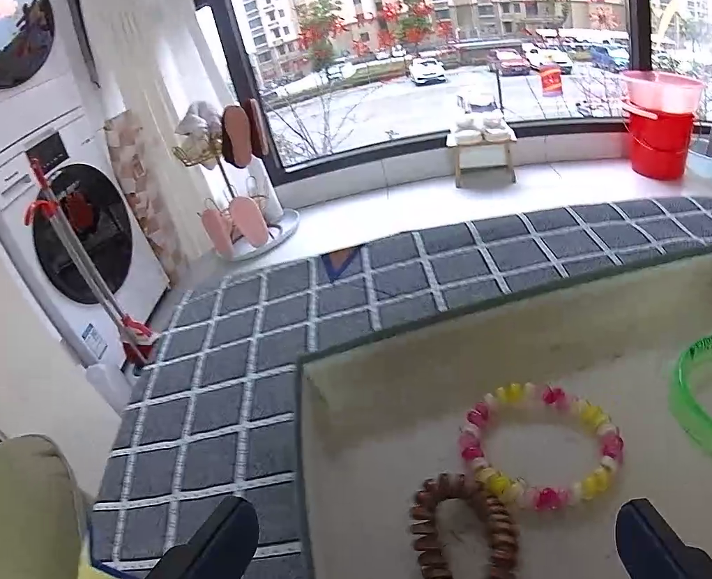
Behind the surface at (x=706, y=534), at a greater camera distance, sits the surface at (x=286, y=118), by 1.77 m.
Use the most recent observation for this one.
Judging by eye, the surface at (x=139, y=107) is 1.53 m from the camera.
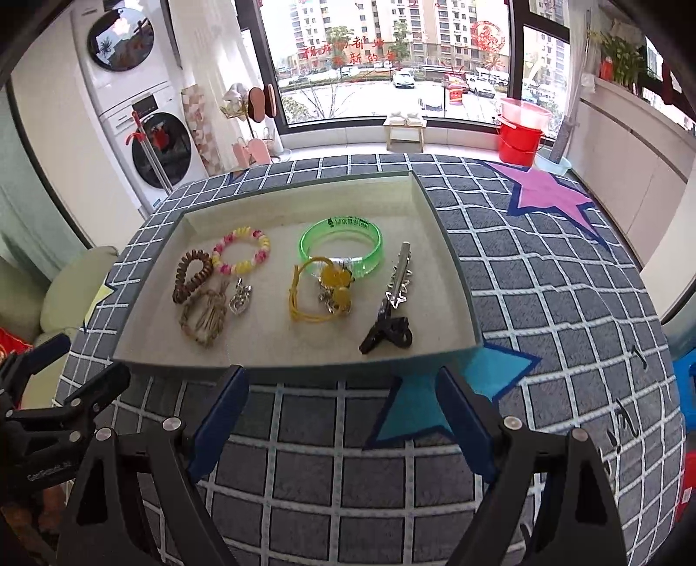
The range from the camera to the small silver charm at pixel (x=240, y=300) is 0.22 m.
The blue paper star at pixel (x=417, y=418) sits 0.15 m from the camera.
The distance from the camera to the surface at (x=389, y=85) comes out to 1.42 m.
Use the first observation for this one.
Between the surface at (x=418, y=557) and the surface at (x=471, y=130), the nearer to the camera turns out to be the surface at (x=418, y=557).
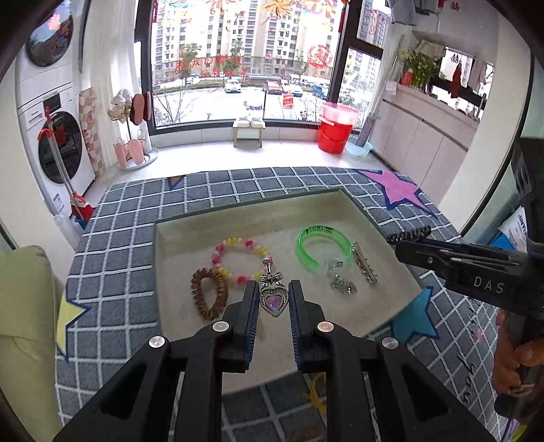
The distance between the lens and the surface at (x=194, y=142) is 1.75 m.
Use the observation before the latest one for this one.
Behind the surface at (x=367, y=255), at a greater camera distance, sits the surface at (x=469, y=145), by 1.36 m.
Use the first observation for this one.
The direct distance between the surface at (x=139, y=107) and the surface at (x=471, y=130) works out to 1.38 m.
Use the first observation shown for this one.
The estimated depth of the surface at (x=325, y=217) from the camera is 1.86 m.
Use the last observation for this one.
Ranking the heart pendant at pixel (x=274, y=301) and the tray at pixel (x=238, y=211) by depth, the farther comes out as the tray.
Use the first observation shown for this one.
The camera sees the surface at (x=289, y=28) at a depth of 1.63 m.
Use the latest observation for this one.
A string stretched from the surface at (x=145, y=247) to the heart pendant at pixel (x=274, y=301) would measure 0.22 m.
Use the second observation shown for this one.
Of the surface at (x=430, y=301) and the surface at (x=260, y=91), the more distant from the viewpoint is the surface at (x=260, y=91).
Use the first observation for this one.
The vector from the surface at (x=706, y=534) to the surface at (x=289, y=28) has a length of 2.02 m.
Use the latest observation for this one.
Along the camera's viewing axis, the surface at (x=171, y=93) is 1.41 m out.
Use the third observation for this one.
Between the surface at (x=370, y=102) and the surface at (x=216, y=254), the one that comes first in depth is the surface at (x=216, y=254).
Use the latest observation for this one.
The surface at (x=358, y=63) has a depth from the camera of 1.47 m.
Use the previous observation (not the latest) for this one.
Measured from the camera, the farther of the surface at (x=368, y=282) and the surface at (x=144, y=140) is the surface at (x=144, y=140).
